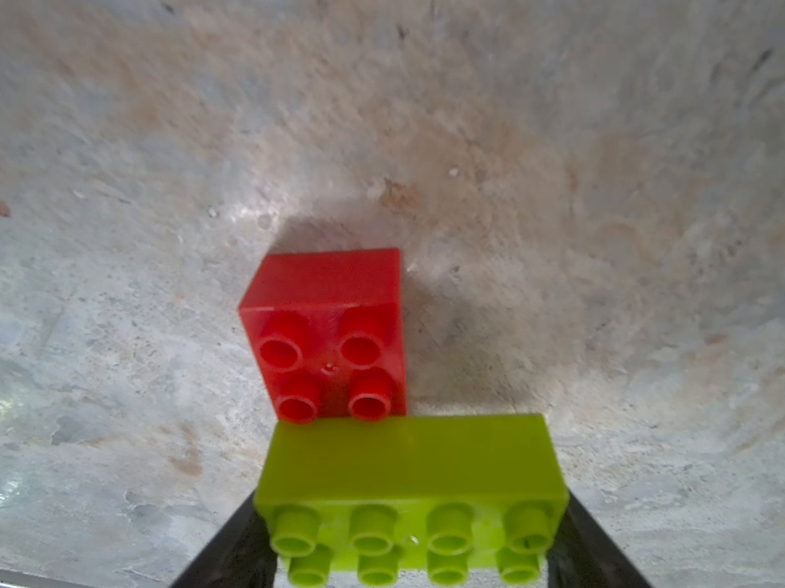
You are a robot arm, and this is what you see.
required lateral move for the red brick at x=329, y=333 = left
vertical error from the gripper axis to the lime brick at x=409, y=469, wrist view (cm; use signs: + is up) = 2
the red brick at x=329, y=333 observed depth (cm) = 7
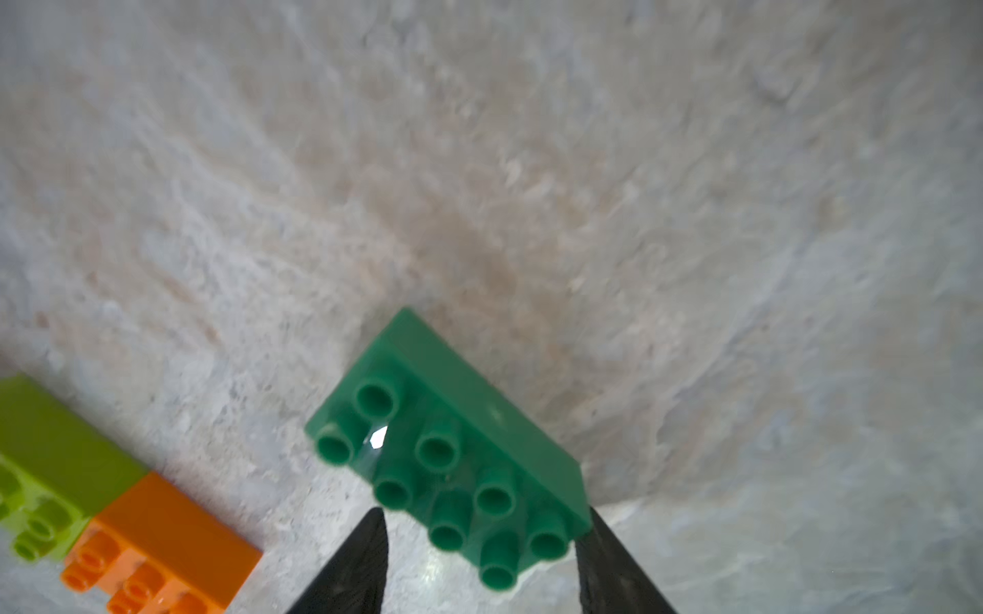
required lateral move for the orange brick at x=159, y=536 = left
vertical error from the gripper axis to the orange brick at x=159, y=536, wrist view (cm; use signs: + is up) = -2
the orange brick at x=159, y=536 observed depth (cm) = 11
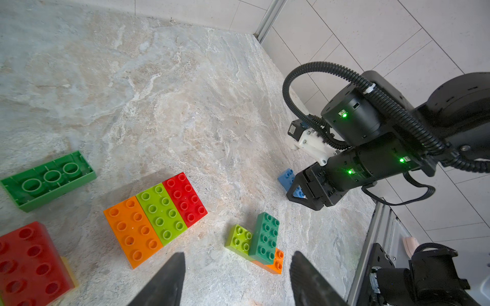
required lateral move for the upturned green brick at x=47, y=180 = left
the upturned green brick at x=47, y=180 observed depth (cm) = 18
